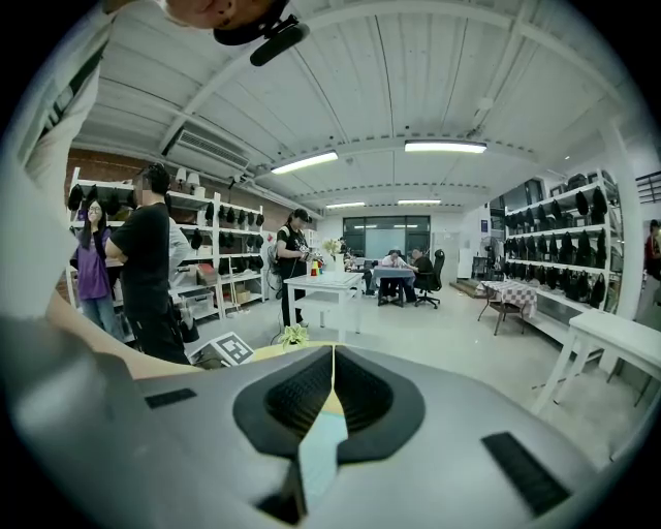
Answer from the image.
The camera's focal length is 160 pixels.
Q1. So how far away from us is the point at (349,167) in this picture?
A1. 10.1 feet

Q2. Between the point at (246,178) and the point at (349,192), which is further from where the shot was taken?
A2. the point at (349,192)

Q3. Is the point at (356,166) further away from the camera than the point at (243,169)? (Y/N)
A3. Y

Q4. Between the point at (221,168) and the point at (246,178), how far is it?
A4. 1.9 feet

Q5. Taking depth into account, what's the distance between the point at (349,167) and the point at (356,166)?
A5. 0.5 feet

